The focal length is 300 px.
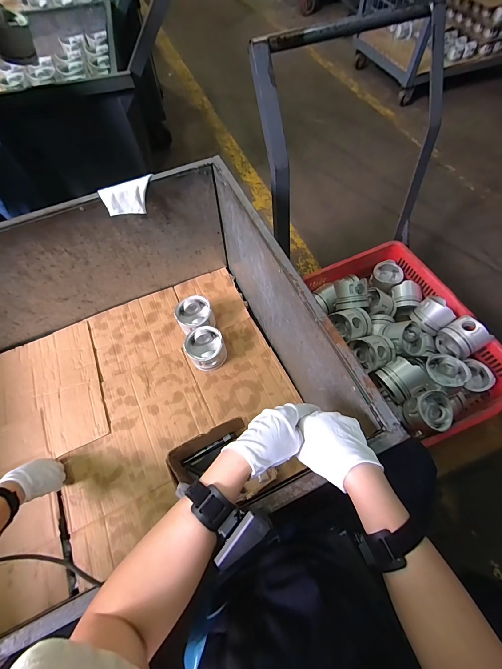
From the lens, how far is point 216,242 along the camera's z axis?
0.948 meters

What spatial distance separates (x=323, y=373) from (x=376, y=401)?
157 millimetres

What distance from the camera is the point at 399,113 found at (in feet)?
6.845

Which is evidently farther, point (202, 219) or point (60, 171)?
point (60, 171)

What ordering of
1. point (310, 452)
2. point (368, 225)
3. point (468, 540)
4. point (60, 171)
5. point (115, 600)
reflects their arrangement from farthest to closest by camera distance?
point (368, 225) → point (60, 171) → point (468, 540) → point (310, 452) → point (115, 600)

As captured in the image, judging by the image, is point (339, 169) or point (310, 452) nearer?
point (310, 452)

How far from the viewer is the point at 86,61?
4.006ft

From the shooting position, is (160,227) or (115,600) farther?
(160,227)

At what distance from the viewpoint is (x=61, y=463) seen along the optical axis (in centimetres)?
75.6

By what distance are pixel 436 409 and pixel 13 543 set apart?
108.6 cm

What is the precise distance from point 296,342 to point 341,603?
434 millimetres

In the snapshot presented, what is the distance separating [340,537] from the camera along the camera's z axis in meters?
0.358

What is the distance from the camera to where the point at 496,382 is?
90.4 centimetres

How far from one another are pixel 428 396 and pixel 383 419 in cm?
48.4

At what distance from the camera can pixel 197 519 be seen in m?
0.335

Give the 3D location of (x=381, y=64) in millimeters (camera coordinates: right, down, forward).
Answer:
(913, -1893, 2121)

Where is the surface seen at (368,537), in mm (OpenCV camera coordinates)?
(129, 224, 334)

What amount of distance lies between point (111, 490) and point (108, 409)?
0.201m

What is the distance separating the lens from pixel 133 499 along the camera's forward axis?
28.86 inches

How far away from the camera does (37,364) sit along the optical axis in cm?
90.9

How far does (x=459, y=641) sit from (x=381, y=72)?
2922mm

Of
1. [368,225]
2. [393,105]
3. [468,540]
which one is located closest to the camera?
[468,540]

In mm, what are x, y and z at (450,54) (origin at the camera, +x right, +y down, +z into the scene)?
(1285, -1803, 1953)
